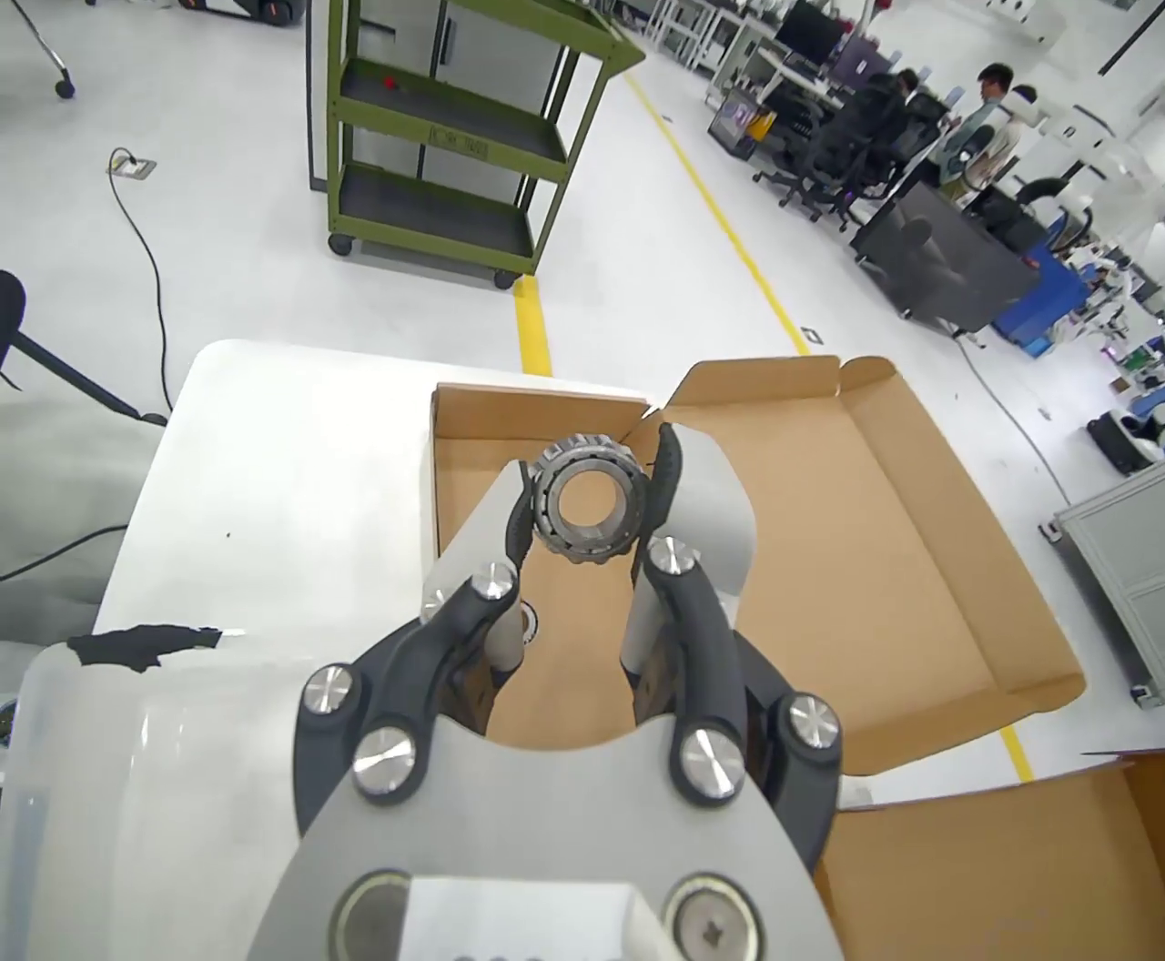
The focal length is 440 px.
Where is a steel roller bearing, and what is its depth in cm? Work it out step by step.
Position in the image: (576, 455)
Edges: (589, 435), (589, 561)
Apparent size = 561 - 435 = 126 px
Physical size ≈ 3.6 cm
Depth = focal length × physical size / apparent size = 440 × 3.6 / 126 = 12.6 cm
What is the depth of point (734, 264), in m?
2.108
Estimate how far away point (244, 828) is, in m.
0.234
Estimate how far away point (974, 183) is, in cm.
221.5
